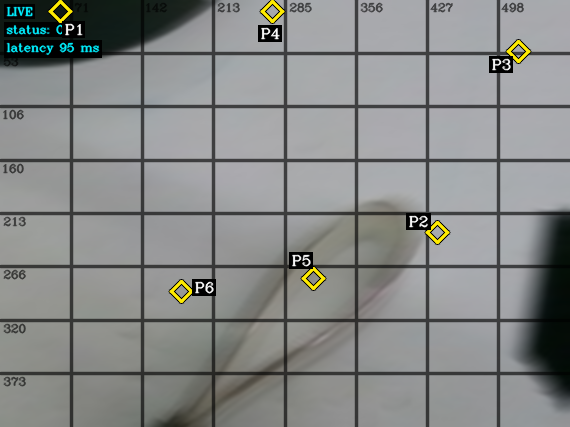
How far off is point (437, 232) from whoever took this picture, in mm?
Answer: 191 mm.
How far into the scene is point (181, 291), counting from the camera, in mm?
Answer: 174 mm.
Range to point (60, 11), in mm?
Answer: 187 mm.
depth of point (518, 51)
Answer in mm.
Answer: 226 mm.
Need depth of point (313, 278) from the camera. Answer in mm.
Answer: 181 mm.
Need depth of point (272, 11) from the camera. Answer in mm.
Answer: 225 mm.
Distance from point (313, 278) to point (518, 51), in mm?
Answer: 104 mm.
